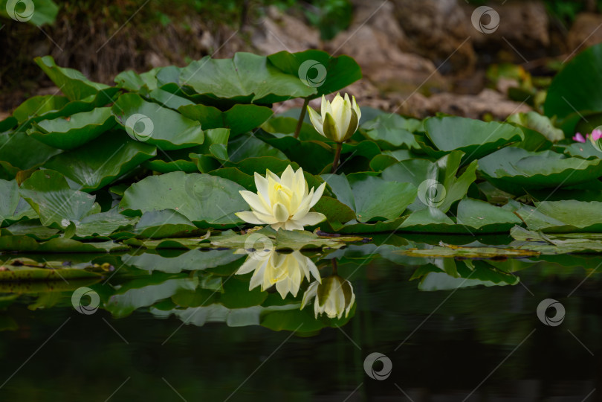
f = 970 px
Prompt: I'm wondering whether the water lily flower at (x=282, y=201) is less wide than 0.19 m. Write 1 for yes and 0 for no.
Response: 1

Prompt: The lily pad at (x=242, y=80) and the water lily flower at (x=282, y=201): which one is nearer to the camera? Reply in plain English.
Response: the water lily flower

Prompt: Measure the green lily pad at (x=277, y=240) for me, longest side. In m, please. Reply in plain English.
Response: About 0.20 m.

